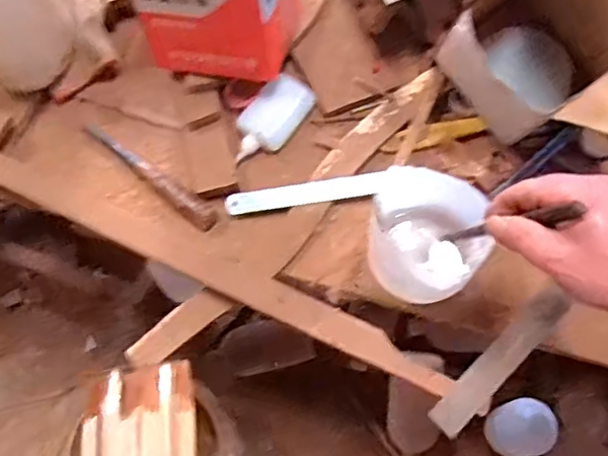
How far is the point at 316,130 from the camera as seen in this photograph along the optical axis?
0.592 meters

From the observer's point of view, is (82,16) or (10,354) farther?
(10,354)

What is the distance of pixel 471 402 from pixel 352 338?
0.347 feet

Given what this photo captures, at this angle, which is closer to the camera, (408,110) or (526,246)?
(526,246)

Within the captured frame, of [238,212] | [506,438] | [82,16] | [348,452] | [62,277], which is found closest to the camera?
[238,212]

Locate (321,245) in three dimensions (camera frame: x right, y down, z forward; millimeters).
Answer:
(17, 17, 562)

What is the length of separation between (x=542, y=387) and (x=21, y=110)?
1019mm

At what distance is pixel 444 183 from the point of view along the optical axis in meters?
0.512

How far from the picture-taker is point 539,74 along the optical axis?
1.916 feet

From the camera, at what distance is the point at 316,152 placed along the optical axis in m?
0.590

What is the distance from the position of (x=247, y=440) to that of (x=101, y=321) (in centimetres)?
38.4

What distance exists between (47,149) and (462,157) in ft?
1.330

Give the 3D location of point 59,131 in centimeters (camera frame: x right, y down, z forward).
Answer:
(-24.4, -9.7, 60.2)

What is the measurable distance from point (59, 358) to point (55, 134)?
30.15 inches

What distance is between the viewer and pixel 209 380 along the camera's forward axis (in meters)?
1.175

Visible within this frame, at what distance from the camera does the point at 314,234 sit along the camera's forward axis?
1.850ft

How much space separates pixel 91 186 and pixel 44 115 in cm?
9.5

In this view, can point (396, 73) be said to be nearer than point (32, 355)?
Yes

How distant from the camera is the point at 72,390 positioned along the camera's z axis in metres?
1.235

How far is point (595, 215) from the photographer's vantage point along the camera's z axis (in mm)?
346

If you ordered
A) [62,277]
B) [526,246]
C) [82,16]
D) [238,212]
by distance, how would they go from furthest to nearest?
[62,277] → [82,16] → [238,212] → [526,246]

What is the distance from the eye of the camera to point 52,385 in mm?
1228

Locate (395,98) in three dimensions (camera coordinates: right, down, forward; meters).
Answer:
(0.090, -0.127, 0.592)
